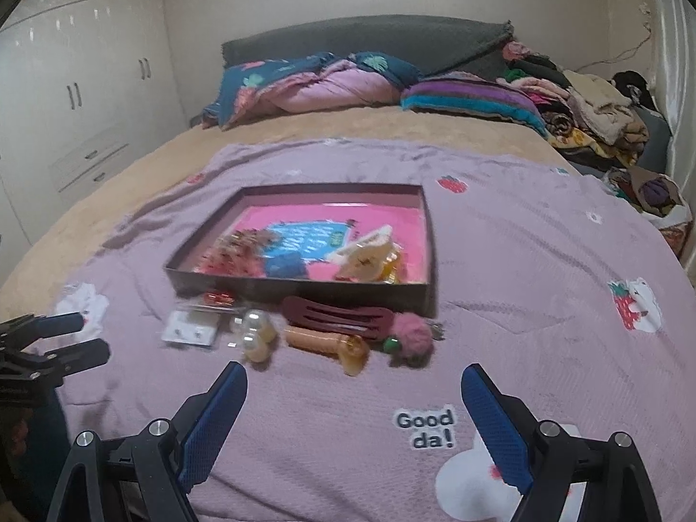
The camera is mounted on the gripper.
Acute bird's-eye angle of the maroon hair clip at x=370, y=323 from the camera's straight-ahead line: 73 deg
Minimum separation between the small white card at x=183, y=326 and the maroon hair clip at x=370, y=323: 75 millimeters
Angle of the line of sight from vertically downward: 51 deg
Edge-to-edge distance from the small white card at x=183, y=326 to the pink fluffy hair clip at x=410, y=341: 168 millimeters
